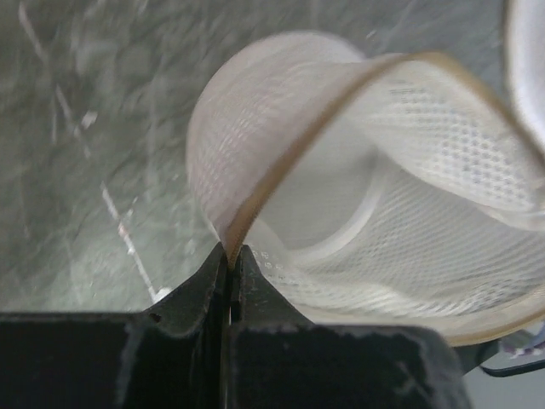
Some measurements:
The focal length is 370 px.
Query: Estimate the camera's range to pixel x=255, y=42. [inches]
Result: The depth is 9.1 in.
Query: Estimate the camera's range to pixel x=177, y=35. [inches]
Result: The depth is 8.4 in.
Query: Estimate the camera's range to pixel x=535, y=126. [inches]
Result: The depth is 6.3 in.
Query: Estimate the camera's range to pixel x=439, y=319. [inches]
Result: The depth is 7.6 in.
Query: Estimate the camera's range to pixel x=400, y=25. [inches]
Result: The depth is 11.0 in.
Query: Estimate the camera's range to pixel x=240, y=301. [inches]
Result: The depth is 3.4 in.
